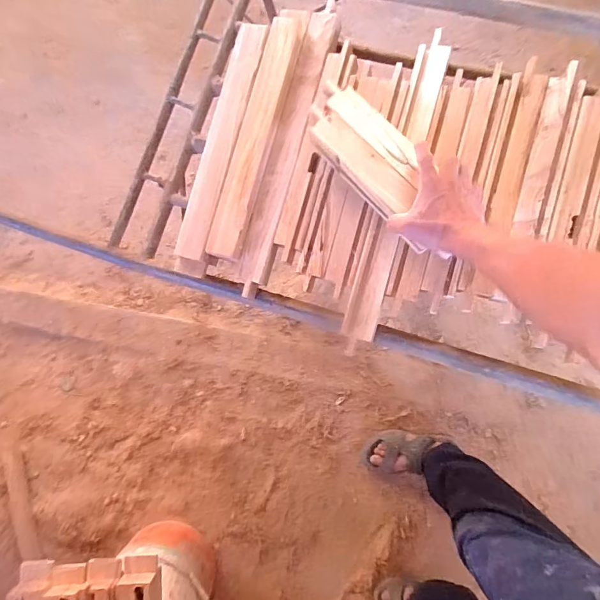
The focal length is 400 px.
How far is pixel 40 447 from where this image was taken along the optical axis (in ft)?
4.14

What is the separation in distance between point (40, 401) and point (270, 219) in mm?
1095

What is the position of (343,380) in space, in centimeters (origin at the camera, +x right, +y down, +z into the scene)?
(12.9, 24.2, 118.6)

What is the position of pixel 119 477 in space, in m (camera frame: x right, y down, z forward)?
(-0.541, 0.531, 1.185)

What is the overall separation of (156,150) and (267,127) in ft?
0.85

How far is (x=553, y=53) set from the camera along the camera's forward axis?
115.9 cm

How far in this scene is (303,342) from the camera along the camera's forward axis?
123.6 cm

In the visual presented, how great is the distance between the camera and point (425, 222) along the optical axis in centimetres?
50.6

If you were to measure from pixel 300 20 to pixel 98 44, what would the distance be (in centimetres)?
91.3

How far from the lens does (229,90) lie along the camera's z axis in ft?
2.30

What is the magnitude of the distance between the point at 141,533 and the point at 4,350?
730 millimetres

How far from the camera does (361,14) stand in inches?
48.13

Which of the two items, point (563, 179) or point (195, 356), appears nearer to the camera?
point (563, 179)

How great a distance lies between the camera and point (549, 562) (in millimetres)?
526

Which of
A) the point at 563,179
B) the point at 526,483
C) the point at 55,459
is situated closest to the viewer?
the point at 563,179

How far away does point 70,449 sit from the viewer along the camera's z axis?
1214 mm

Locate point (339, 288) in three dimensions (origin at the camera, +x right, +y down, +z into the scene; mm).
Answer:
(64, -18, 644)

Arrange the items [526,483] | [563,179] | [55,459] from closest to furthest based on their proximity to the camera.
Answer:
[563,179] < [526,483] < [55,459]

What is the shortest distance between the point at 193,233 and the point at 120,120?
0.86 meters

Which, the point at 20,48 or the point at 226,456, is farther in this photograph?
the point at 20,48

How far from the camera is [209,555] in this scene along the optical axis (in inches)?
44.44

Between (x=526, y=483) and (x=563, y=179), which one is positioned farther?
(x=526, y=483)

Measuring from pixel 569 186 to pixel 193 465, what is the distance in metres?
1.14
